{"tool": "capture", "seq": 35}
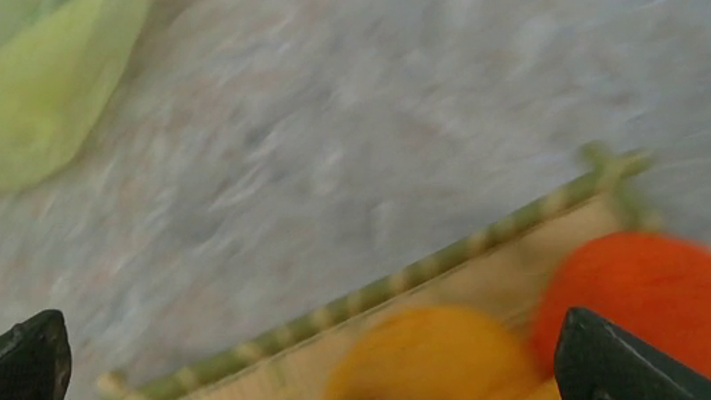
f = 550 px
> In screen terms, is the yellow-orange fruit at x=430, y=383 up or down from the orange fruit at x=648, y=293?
Down
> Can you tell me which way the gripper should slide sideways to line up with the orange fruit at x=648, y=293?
Right
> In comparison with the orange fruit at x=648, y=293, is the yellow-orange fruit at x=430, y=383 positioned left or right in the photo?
Left
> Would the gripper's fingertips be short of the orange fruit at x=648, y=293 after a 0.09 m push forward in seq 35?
No
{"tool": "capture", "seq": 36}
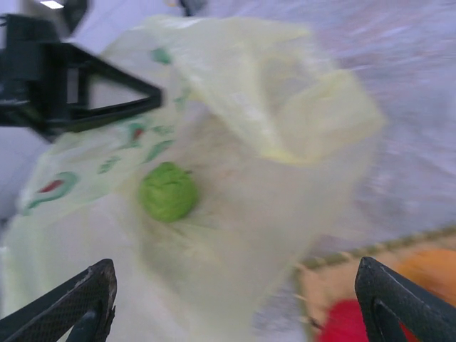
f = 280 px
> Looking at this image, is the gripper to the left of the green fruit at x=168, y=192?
No
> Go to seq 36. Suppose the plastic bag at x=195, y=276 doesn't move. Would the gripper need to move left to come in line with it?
Yes
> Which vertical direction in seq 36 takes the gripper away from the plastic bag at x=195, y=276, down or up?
Up
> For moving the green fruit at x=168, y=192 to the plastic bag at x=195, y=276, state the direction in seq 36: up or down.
Down
